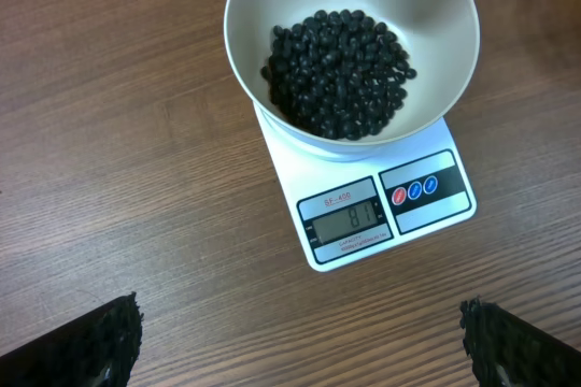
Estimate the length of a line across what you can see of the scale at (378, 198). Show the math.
True size ≈ 15.0 cm
Opposite edges: (284, 191), (450, 133)
Size in the image = sqrt((450 - 284)^2 + (191 - 133)^2) = 176 px
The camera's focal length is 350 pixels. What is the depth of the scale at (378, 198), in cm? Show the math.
Depth = focal length * true size / size in the image = 350 * 15.0 / 176 = 29.8 cm
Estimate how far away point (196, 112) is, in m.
0.32
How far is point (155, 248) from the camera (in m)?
0.30
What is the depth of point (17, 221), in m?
0.30
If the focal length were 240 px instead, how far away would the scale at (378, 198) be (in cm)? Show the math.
Depth = focal length * true size / size in the image = 240 * 15.0 / 176 = 20.5 cm
